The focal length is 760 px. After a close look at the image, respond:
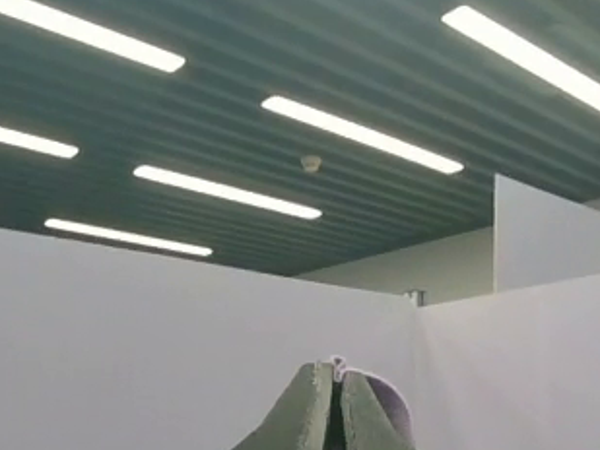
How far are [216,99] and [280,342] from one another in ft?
7.60

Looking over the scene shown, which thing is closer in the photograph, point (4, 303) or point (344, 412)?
point (344, 412)

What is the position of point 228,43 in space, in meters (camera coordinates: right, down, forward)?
(-0.260, -0.660, 2.879)

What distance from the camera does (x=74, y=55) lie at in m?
2.96

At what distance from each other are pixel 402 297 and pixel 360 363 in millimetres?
152

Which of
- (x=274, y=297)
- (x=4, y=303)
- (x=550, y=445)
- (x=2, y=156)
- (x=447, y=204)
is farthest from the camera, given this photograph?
(x=447, y=204)

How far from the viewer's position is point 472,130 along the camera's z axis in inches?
139.84

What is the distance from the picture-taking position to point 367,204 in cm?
436.0

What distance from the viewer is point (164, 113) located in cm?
339.1

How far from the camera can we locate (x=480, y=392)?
3.607 feet

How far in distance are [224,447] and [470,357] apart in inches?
15.51

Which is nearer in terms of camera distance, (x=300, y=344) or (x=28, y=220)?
(x=300, y=344)

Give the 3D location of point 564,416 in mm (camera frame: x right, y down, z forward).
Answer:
(352, 254, 979)

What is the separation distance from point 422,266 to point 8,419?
399.4cm

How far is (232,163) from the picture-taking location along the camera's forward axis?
3.86m

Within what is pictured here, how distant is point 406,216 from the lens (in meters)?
4.52

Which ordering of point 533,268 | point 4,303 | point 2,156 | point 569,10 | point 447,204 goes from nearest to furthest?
point 4,303 → point 533,268 → point 569,10 → point 2,156 → point 447,204

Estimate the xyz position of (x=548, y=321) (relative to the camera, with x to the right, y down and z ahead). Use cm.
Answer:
(34.3, 13.2, 102.7)

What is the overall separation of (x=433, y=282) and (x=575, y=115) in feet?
4.92

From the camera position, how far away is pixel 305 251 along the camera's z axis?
5.05 m

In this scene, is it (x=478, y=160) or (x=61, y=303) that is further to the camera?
(x=478, y=160)

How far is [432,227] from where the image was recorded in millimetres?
4690

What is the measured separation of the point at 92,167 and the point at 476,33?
2.08 meters
